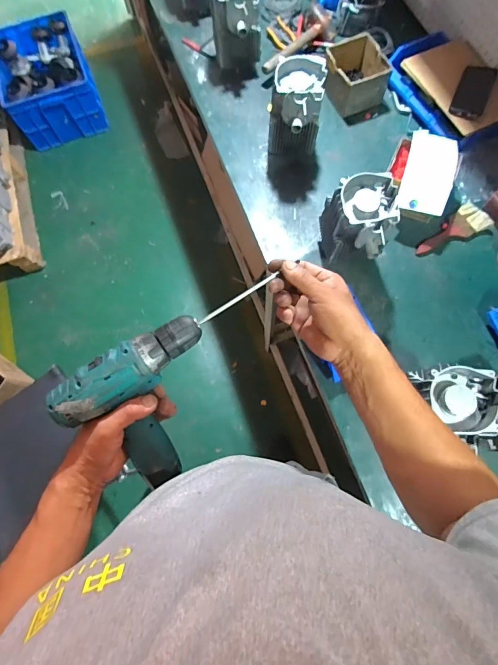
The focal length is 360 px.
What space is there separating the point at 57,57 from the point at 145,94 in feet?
1.541

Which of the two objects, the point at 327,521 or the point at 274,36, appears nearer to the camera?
the point at 327,521

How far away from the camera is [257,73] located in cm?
111.9

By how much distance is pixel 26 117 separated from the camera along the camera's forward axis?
68.73 inches

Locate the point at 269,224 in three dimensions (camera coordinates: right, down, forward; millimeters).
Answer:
(52, -283, 945)

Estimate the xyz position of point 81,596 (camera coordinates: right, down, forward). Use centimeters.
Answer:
(-10.7, 16.8, 23.0)

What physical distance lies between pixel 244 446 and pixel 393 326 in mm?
881

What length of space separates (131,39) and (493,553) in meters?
2.875

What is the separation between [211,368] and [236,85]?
1.030m

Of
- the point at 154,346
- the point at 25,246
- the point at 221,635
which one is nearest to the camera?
the point at 221,635

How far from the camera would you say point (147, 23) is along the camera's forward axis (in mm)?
1828

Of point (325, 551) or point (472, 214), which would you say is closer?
point (325, 551)

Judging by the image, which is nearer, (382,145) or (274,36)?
(382,145)

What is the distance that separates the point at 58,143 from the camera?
191.2cm

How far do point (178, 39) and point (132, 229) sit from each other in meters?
0.867

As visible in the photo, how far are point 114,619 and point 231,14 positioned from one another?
3.992 feet

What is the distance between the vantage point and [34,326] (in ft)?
5.410

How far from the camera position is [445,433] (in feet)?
1.249

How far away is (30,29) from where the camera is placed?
183.8cm

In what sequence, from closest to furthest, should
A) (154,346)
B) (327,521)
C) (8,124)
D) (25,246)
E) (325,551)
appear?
(325,551) → (327,521) → (154,346) → (25,246) → (8,124)

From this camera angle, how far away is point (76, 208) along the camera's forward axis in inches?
73.42

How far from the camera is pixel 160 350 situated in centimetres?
40.9

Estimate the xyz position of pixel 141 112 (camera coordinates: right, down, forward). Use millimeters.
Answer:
(-609, -1246, 2050)
